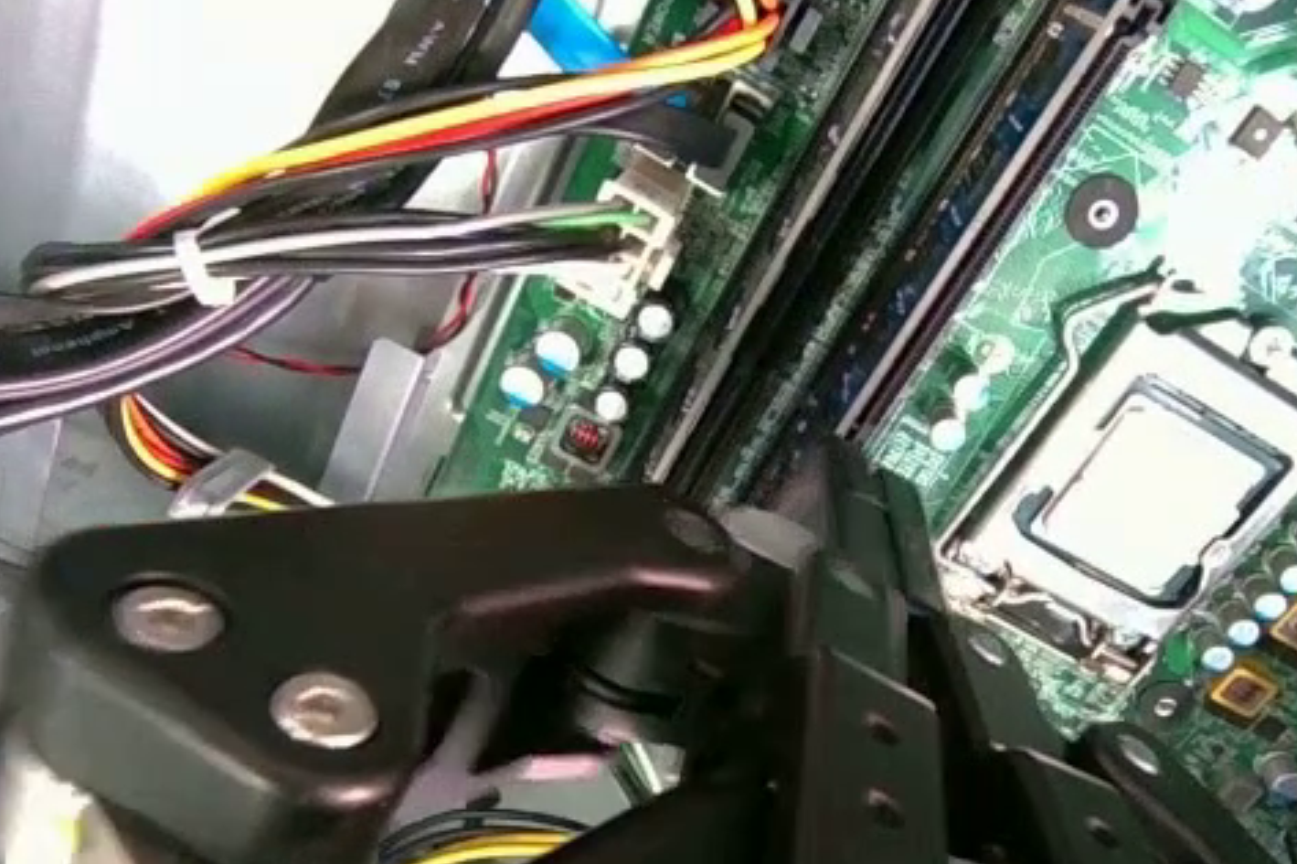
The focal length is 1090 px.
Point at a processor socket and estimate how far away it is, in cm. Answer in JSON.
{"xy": [1166, 459], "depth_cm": 19.7}
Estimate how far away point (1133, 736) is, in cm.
12.9
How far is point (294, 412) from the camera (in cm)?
22.3
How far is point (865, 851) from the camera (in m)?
0.079
